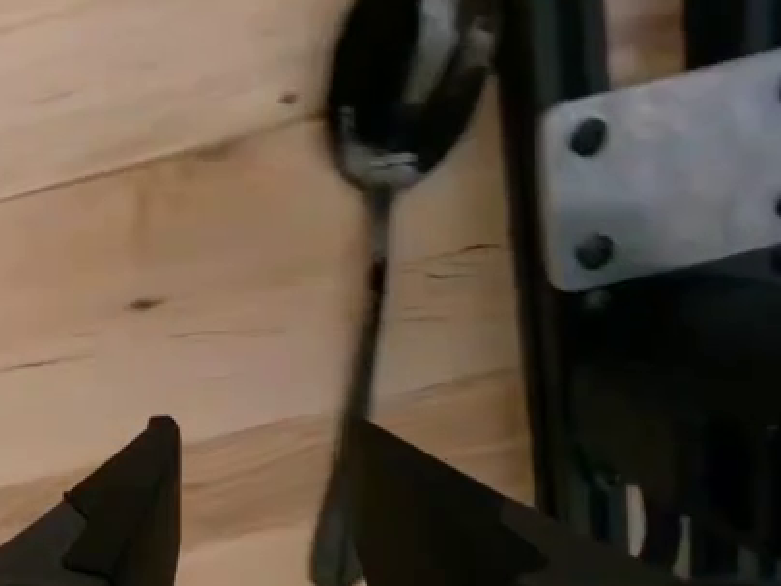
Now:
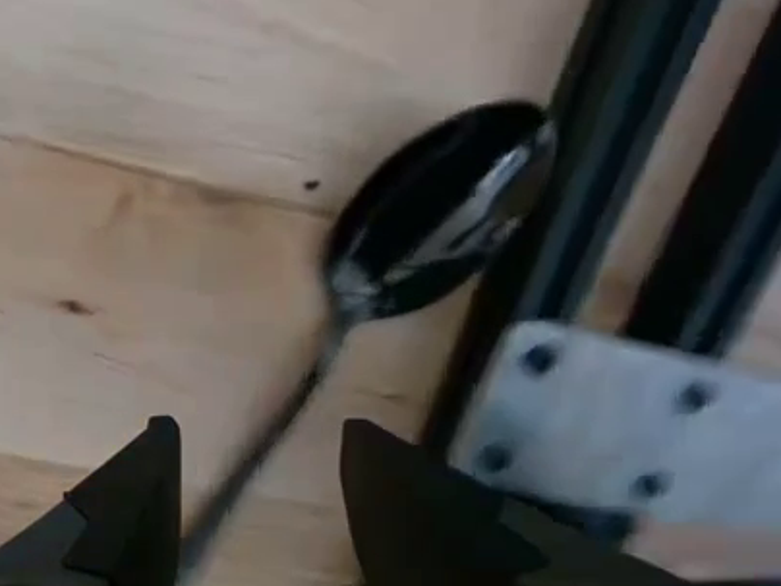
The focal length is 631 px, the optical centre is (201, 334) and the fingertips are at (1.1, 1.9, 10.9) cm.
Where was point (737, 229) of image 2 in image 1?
out of view
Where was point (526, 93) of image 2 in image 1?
out of view
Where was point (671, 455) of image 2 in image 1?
out of view
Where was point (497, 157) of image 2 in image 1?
out of view
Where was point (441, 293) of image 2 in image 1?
[458, 123]
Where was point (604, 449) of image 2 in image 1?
[715, 194]
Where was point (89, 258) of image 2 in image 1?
[136, 258]
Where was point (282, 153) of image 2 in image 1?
[251, 85]
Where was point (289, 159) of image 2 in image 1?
[259, 87]
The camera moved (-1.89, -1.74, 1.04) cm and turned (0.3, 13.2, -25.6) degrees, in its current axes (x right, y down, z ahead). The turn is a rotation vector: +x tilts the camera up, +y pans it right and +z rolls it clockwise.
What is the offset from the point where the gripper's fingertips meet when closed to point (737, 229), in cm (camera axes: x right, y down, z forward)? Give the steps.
In image 1: out of view, so can't triangulate
Depth by eye ≈ 17.5 cm
Right of the camera ≈ 15.1 cm
Down from the camera ≈ -3.0 cm
Offset = (right, down, depth) - fingertips = (15.1, -3.0, 17.5) - (1.1, 1.9, 10.9) = (14.0, -4.9, 6.6) cm
Between the fingers? no
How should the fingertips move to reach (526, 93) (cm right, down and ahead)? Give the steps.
In image 1: out of view, so can't triangulate
Depth by eye ≈ 17.4 cm
Right of the camera = (x - centre x) * depth / focal length = (526 - 201) * 17.4 / 631 = 9.0 cm
Down from the camera = (y - centre y) * depth / focal length = (93 - 334) * 17.4 / 631 = -6.6 cm
Offset = (right, down, depth) - fingertips = (9.0, -6.6, 17.4) - (1.1, 1.9, 10.9) = (7.9, -8.5, 6.5) cm
Between the fingers? no
